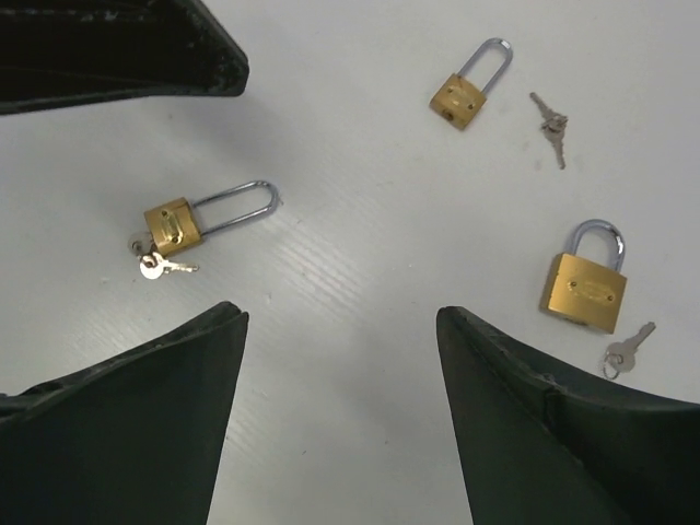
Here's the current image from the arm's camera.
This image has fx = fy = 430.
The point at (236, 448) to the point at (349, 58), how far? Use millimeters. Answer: 263 mm
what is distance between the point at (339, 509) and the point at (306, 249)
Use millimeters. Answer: 157 mm
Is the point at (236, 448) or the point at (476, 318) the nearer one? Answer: the point at (476, 318)
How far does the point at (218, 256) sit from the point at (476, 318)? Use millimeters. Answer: 185 mm
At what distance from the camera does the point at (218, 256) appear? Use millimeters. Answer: 267 mm
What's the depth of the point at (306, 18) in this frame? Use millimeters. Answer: 296 mm
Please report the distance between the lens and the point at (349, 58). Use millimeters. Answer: 295 mm
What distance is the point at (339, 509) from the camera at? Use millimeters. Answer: 254 mm
